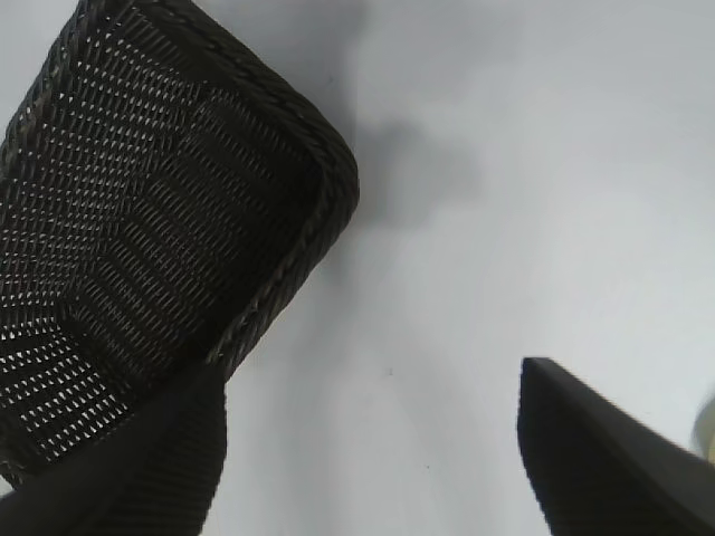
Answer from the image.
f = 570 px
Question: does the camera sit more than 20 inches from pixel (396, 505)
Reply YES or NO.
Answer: NO

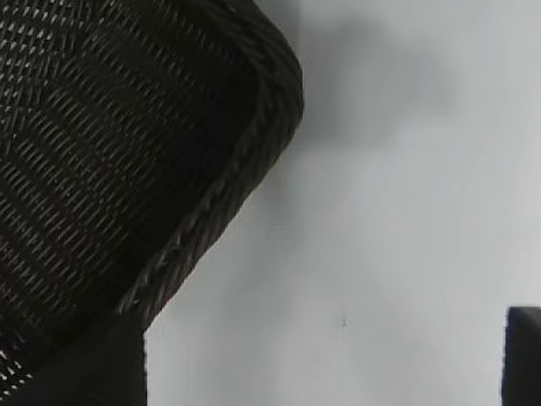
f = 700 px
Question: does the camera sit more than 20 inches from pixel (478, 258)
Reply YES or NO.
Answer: NO

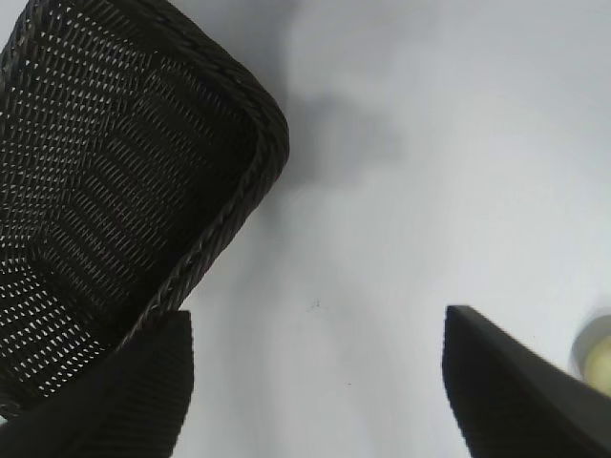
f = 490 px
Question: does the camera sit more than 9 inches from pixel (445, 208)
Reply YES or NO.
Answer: YES

